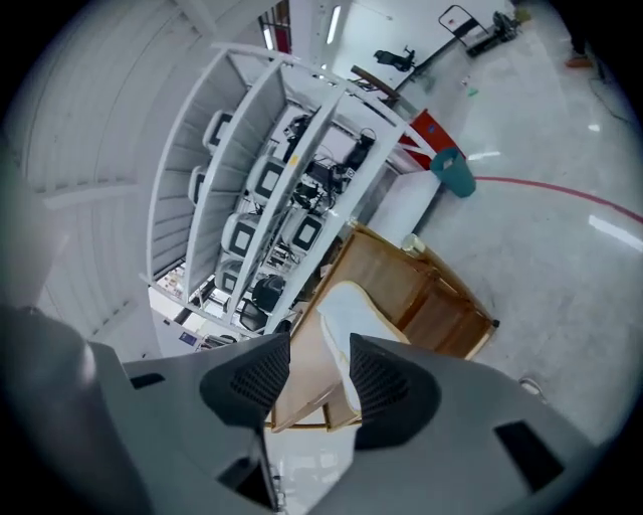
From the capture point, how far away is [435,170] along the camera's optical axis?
0.753 meters

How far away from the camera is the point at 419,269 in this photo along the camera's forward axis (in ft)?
0.601

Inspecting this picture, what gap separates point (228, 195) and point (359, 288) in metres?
1.326

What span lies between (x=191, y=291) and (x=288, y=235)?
3.320 feet

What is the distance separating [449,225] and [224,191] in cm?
162.3

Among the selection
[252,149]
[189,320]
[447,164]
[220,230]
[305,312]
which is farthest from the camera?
[189,320]

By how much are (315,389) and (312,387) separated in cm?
1.6

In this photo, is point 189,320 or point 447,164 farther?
point 189,320

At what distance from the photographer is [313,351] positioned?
1.233 ft

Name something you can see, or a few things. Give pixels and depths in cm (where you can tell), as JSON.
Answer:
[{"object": "table", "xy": [387, 267], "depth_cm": 26.0}, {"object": "slippers", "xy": [352, 313]}]

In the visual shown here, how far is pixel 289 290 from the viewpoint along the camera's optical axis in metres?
1.215

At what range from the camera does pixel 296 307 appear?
1232mm

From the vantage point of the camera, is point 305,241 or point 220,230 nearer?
point 305,241

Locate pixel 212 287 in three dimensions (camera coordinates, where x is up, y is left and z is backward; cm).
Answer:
(-94.3, 416.3, -512.6)

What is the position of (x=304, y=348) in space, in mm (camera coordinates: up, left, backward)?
(-261, 47, -427)

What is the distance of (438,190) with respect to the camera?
0.974 m

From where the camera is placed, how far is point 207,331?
379.4 centimetres

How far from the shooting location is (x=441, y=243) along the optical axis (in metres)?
0.830
